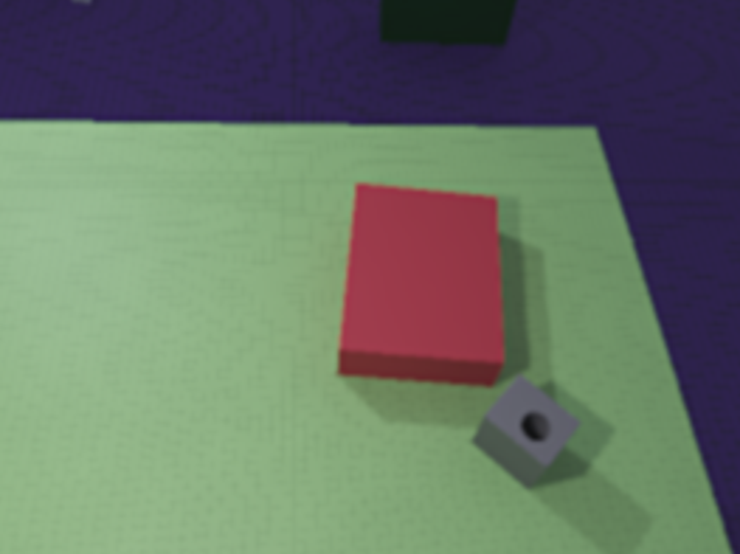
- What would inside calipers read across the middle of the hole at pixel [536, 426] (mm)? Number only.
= 25
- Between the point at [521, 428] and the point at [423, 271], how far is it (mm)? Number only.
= 161
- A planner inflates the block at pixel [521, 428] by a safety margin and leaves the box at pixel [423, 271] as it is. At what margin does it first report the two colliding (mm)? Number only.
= 17
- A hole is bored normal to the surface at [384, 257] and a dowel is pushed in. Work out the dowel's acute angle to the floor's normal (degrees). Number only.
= 0
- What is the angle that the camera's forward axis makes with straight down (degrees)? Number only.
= 33
